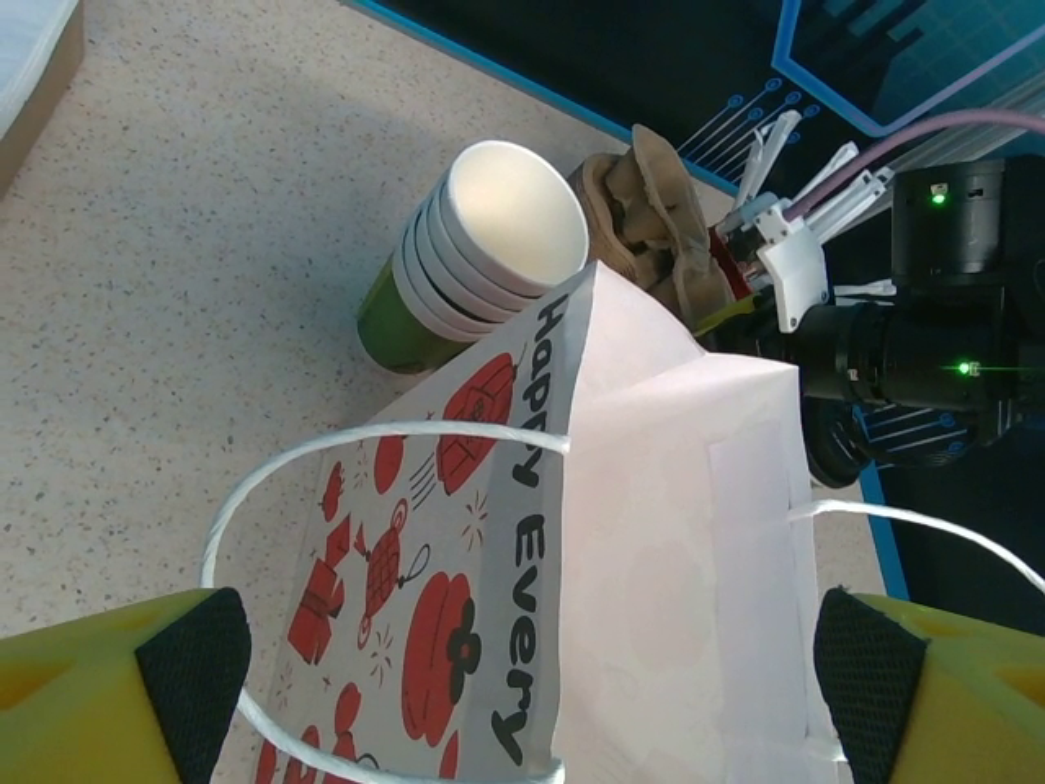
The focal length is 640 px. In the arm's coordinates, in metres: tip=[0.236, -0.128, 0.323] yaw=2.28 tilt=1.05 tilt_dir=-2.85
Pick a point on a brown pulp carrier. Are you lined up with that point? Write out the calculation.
Brown pulp carrier: at (653, 213)
Where the gripper would land if it went straight down: (180, 664)
Gap right in the picture ≈ 0.233 m
Gap up in the picture ≈ 0.316 m
Picture right, in the arm's axes = (cos(yaw), sin(yaw)) = (cos(2.28), sin(2.28)) = (-0.651, 0.759)
Picture up, in the arm's axes = (-sin(yaw), cos(yaw)) = (-0.759, -0.651)
Move = gap right × picture right + gap up × picture up = 0.233 × (-0.651, 0.759) + 0.316 × (-0.759, -0.651) = (-0.392, -0.029) m
Target = tip + move = (0.236, -0.128) + (-0.392, -0.029) = (-0.156, -0.157) m
Length of the move = √((-0.392)² + (-0.029)²) = 0.393 m
Lined up (within 0.02 m)? 0.393 ≥ 0.02, so no
